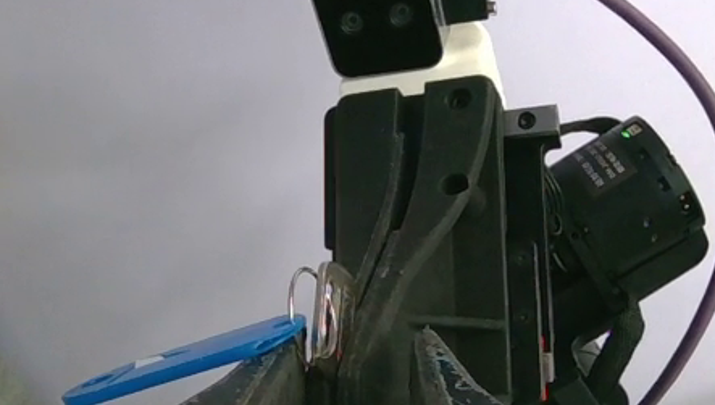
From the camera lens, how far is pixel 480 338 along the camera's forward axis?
201 mm

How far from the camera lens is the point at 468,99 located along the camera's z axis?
0.22 meters

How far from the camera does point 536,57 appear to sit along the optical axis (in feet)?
2.22

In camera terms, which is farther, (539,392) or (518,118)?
(518,118)

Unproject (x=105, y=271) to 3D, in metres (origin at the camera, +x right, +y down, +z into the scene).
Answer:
(-0.250, 0.070, 0.699)

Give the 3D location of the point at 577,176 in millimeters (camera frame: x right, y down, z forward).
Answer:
(91, -10, 286)

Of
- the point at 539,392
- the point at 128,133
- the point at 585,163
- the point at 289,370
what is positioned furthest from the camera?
the point at 128,133

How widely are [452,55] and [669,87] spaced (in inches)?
20.27

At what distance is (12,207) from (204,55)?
0.793 ft

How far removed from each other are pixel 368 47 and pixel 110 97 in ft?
1.54

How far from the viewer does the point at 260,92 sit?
0.66m

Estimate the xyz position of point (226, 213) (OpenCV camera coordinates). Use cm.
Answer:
(-12.6, 1.2, 68.2)

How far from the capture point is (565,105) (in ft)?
2.26

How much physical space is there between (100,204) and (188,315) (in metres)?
0.14

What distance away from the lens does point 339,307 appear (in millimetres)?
152

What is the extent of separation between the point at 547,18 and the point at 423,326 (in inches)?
22.06

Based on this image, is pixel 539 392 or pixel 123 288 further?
pixel 123 288

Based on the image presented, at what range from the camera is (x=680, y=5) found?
66.9 centimetres

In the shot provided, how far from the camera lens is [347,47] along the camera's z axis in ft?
0.83

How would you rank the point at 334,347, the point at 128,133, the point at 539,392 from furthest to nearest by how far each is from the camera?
the point at 128,133 → the point at 539,392 → the point at 334,347

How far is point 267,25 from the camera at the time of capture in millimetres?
642

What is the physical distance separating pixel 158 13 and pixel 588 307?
1.604 ft

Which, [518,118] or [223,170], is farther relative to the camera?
[223,170]
